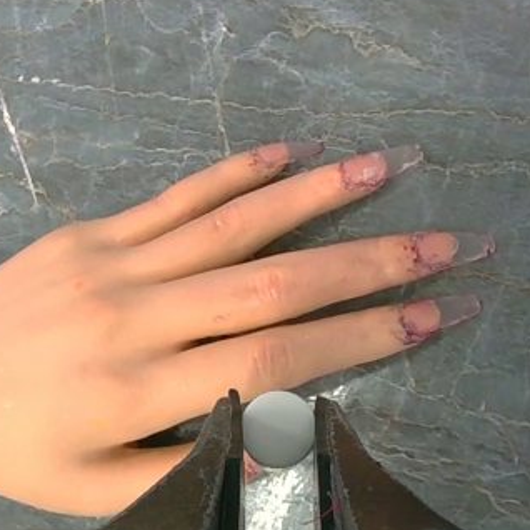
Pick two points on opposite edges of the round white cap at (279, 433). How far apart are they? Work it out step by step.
True size ≈ 1.5 cm
Edges: (279, 392), (279, 469)
Apparent size = 469 − 392 = 77 px
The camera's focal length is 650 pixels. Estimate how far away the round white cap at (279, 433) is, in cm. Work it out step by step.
Distance = focal length × true size / apparent size = 650 × 1.5 / 77 = 12.7 cm
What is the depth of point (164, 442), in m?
0.201
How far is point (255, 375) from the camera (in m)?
0.169
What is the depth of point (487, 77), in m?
0.186
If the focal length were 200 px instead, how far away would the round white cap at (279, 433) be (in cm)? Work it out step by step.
Distance = focal length × true size / apparent size = 200 × 1.5 / 77 = 3.9 cm
